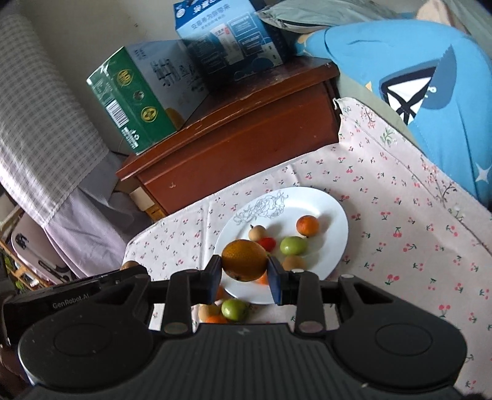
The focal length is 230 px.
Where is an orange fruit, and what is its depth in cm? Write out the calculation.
Pixel: (245, 260)
Opposite edges: (244, 239), (244, 281)
Size in pixels = 281 - 239 = 42 px
Physical size ≈ 2.6 cm
Distance = focal length × physical size / size in pixels = 230 × 2.6 / 42 = 14.2 cm
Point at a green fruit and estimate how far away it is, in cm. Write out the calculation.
Pixel: (292, 245)
Opposite edges: (279, 245), (307, 245)
Size in pixels = 307 - 279 = 28 px
Physical size ≈ 3.6 cm
Distance = focal length × physical size / size in pixels = 230 × 3.6 / 28 = 29.6 cm
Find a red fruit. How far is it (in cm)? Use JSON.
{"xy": [269, 241], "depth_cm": 31.6}
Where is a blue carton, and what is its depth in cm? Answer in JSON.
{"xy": [226, 38], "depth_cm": 47.0}
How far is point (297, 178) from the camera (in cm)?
41.1
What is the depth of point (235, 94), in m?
0.41
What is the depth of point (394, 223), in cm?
25.3
